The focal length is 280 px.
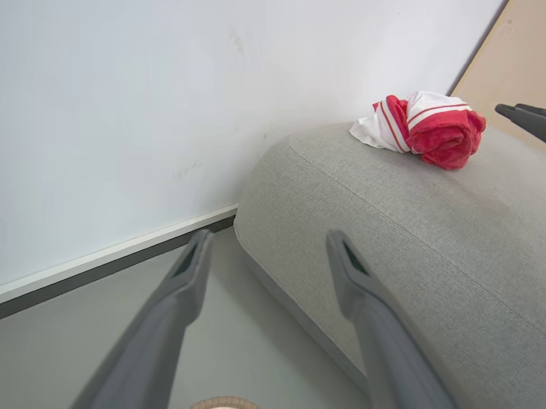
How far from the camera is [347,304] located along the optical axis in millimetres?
86

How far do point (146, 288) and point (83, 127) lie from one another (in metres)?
0.33

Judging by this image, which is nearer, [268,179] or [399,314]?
[399,314]

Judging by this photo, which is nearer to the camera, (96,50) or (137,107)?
(96,50)

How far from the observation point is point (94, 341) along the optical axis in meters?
0.43

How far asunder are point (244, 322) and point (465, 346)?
0.37 meters

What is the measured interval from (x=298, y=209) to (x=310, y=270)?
3.86 inches

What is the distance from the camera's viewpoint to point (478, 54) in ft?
3.90

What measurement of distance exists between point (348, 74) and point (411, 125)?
0.38 metres

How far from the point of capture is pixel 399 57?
85.0 cm

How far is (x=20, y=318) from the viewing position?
1.391ft

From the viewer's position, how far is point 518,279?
12.65 inches

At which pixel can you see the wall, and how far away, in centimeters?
(67, 113), 33.3 centimeters

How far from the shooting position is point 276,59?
0.53m

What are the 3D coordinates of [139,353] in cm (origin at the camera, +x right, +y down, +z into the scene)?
(-3.0, 3.4, 5.9)

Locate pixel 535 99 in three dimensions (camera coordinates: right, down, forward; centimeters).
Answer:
(101.4, -40.7, 108.1)

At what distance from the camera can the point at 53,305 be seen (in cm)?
45.7

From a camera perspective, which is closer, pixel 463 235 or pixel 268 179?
pixel 463 235
